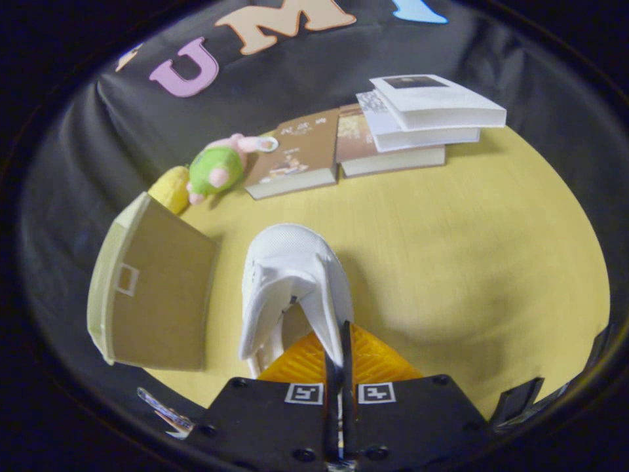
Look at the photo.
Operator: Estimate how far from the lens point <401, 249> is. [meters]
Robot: It's roughly 0.235 meters from the lens.
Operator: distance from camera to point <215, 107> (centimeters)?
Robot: Its depth is about 64.1 centimeters.
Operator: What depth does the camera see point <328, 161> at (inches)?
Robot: I'd say 12.5 inches.
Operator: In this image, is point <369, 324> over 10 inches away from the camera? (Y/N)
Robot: N
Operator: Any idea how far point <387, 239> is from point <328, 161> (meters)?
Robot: roughly 0.169 meters
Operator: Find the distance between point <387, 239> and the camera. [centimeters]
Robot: Roughly 24.9 centimeters.
